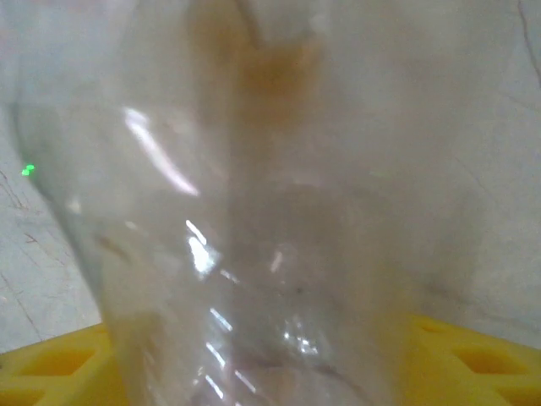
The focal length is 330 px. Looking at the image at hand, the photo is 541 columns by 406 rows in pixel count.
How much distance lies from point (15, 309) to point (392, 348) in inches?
6.00

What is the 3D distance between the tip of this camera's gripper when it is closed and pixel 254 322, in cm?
0.8

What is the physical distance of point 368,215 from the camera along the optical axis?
0.292 ft

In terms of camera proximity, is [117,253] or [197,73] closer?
[197,73]

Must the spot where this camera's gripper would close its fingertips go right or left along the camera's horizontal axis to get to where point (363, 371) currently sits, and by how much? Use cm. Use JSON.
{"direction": "right", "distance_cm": 2.6}

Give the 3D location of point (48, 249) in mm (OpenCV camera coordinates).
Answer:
(-83, 17, 125)

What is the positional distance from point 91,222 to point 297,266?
0.236ft

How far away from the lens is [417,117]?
7.8cm

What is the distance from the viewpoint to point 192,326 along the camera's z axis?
102 mm

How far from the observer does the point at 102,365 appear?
0.06m

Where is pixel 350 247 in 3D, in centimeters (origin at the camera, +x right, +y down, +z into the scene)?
(2.4, 1.2, 9.3)

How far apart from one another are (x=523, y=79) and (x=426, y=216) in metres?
0.04

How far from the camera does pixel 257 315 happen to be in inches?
3.90

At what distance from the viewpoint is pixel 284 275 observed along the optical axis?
0.317ft

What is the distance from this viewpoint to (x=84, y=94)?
9.9cm

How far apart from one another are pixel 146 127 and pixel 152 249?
38 mm

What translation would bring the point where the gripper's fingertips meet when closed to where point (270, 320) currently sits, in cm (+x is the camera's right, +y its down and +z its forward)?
(0.0, -0.1, 0.6)

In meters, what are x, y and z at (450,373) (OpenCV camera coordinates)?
(0.034, 0.031, 0.060)

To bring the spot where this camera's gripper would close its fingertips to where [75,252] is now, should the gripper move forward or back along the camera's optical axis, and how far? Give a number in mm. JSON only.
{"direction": "forward", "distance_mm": 29}

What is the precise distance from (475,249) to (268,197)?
0.06 m

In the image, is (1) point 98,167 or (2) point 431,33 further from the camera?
(1) point 98,167

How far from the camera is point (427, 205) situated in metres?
0.08

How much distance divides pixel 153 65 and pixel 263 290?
0.07m

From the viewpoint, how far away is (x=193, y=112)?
9.2cm
